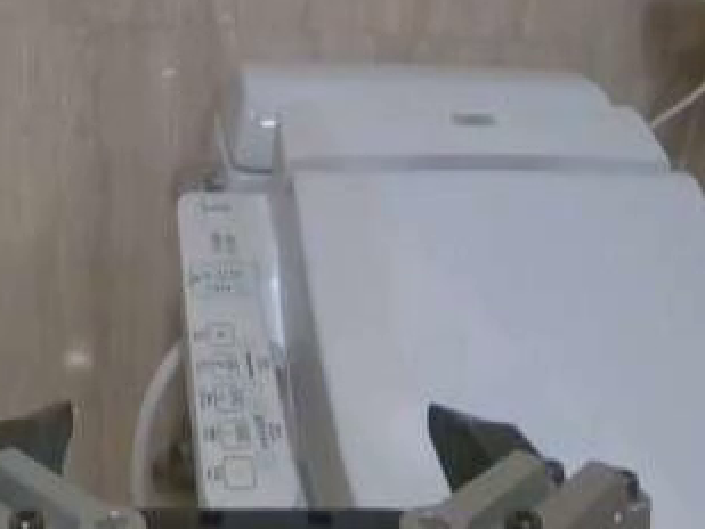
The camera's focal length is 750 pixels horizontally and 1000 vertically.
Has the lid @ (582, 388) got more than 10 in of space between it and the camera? yes
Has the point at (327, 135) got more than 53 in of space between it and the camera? no
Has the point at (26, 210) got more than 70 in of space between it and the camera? no
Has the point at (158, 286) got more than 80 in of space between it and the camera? no
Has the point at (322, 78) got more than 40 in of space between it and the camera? no
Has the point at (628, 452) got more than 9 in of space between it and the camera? yes
